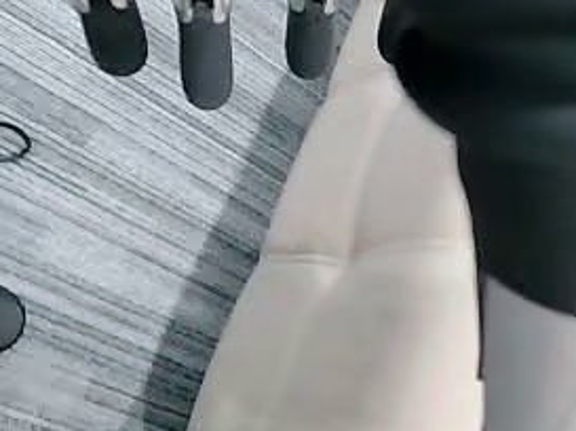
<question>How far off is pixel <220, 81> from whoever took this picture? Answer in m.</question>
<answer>0.184 meters</answer>
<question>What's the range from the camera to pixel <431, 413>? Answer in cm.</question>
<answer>34.6 centimeters</answer>
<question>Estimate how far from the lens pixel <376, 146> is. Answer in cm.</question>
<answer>53.2 centimeters</answer>
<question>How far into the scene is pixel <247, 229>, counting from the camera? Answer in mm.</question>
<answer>681 millimeters</answer>
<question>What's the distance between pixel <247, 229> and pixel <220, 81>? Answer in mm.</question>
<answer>501 millimeters</answer>
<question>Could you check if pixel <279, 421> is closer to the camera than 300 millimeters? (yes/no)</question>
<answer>no</answer>
